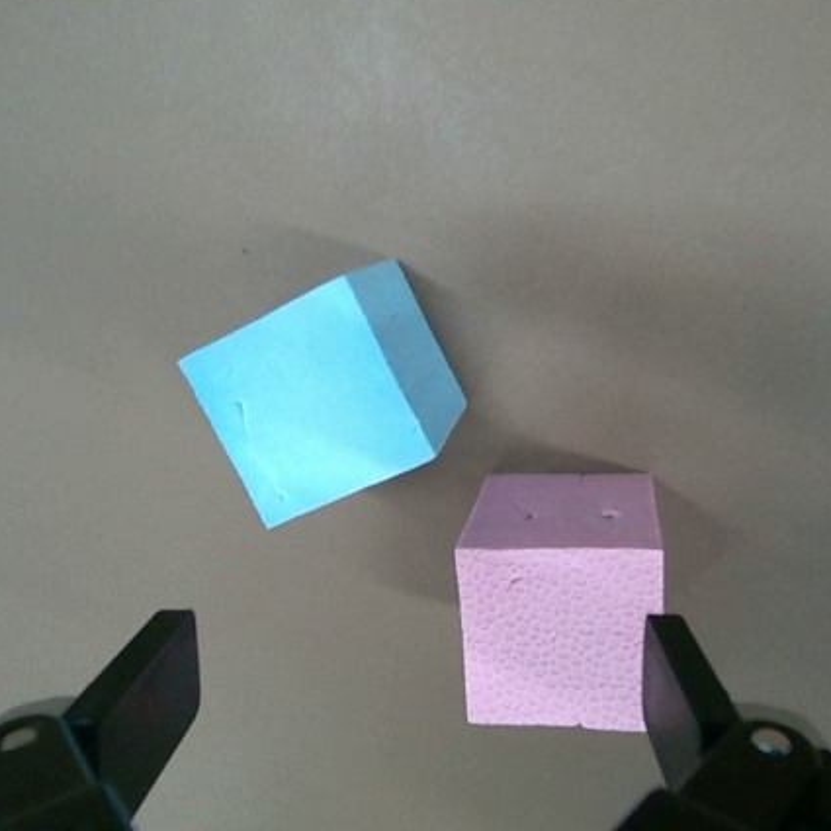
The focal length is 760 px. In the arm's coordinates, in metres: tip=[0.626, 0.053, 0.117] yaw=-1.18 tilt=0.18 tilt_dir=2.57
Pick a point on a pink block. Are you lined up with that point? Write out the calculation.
Pink block: at (560, 601)
Going straight down, the gripper lands at: (467, 529)
Error right in the image ≈ 0.028 m
Error up in the image ≈ -0.018 m
Image right, in the arm's axes = (cos(yaw), sin(yaw)) = (cos(-1.18), sin(-1.18)) = (0.381, -0.925)
Image up, in the arm's axes = (-sin(yaw), cos(yaw)) = (0.925, 0.381)
Move = error right · image right + error up · image up = 0.028 · (0.381, -0.925) + (-0.018) · (0.925, 0.381) = (-0.006, -0.033) m
New position = tip + move = (0.626, 0.053) + (-0.006, -0.033) = (0.620, 0.020) m
Distance to move = √((-0.006)² + (-0.033)²) = 0.034 m
Lined up (within 0.02 m)? 0.034 ≥ 0.02, so no
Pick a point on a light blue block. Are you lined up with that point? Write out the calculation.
Light blue block: at (317, 395)
Going straight down, the gripper lands at: (467, 529)
Error right in the image ≈ -0.042 m
Error up in the image ≈ 0.043 m
Image right, in the arm's axes = (cos(yaw), sin(yaw)) = (cos(-1.18), sin(-1.18)) = (0.381, -0.925)
Image up, in the arm's axes = (-sin(yaw), cos(yaw)) = (0.925, 0.381)
Move = error right · image right + error up · image up = -0.042 · (0.381, -0.925) + 0.043 · (0.925, 0.381) = (0.024, 0.055) m
New position = tip + move = (0.626, 0.053) + (0.024, 0.055) = (0.650, 0.108) m
Distance to move = √(0.024² + 0.055²) = 0.060 m
Lined up (within 0.02 m)? 0.060 ≥ 0.02, so no
